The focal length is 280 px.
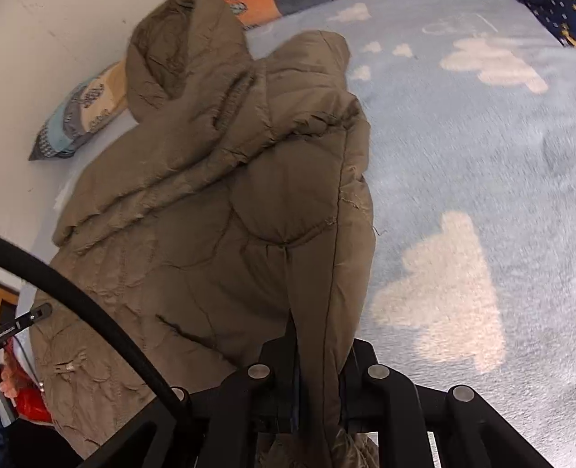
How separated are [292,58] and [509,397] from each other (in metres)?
0.323

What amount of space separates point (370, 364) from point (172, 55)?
0.624 meters

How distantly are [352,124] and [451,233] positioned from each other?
4.11 inches

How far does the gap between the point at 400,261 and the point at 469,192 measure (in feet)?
0.227

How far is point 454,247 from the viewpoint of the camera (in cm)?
14.5

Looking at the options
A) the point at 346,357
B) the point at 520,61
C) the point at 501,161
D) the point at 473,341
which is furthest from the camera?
the point at 520,61

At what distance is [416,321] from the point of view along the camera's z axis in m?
0.138

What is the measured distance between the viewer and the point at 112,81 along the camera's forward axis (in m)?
0.643

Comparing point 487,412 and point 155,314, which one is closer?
point 487,412

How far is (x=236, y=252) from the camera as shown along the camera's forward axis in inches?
6.72

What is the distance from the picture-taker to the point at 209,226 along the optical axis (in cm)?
19.7

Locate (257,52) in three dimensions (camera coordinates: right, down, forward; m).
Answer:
(-0.064, -0.340, 0.440)

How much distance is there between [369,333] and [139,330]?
17.0cm

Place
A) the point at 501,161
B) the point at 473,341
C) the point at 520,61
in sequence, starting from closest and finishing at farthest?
the point at 473,341 < the point at 501,161 < the point at 520,61

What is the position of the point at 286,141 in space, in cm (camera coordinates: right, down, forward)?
(-0.2, -6.4, 18.5)

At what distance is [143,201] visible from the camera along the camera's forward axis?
24.7cm

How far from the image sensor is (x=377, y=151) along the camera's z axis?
20.4 cm

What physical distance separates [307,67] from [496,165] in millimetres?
182

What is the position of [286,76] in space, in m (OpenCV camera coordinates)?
(-0.004, -0.142, 0.222)

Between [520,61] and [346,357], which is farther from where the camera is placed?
[520,61]

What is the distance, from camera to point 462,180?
0.160m

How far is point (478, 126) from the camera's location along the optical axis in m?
0.172

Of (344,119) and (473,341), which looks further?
(344,119)
